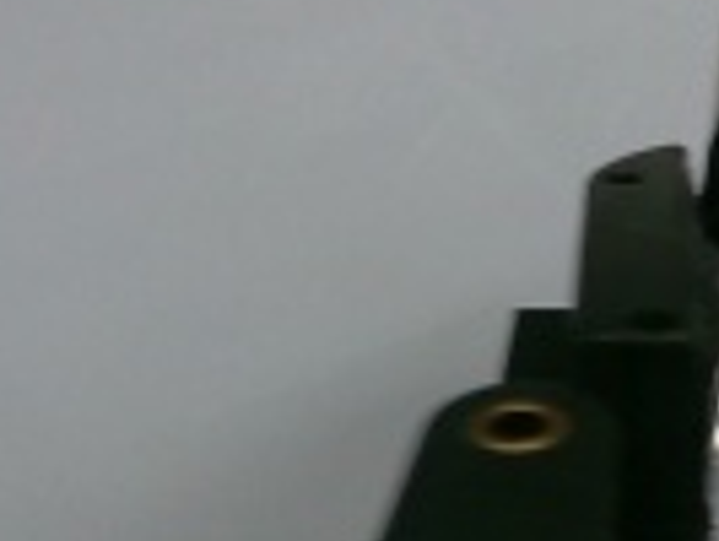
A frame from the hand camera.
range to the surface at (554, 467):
72 millimetres
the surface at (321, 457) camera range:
144 millimetres
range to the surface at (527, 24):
176 millimetres
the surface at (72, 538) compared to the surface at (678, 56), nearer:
the surface at (72, 538)
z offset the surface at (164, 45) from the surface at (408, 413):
41 millimetres
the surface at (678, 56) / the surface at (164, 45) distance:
75 millimetres
